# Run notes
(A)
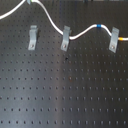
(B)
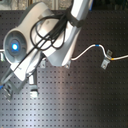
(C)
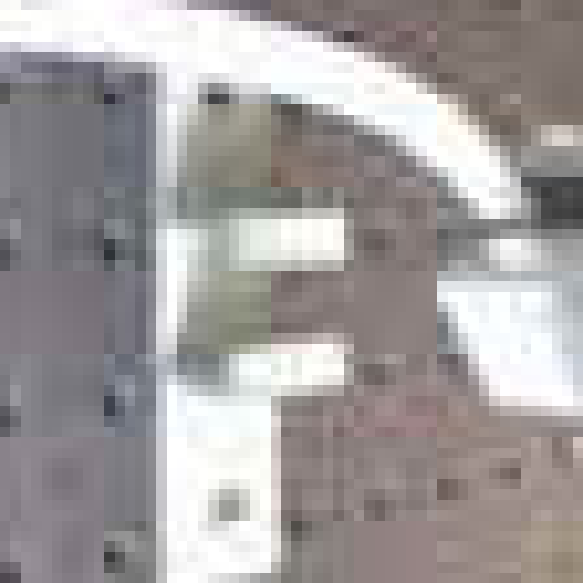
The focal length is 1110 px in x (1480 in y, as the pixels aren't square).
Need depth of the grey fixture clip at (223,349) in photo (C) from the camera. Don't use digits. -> twenty-one centimetres
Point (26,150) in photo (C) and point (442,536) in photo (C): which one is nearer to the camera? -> point (26,150) in photo (C)
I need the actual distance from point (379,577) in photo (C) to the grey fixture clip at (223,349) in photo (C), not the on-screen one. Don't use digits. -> eight centimetres
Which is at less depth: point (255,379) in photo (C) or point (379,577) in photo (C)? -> point (255,379) in photo (C)
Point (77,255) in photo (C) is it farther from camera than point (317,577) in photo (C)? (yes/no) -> no
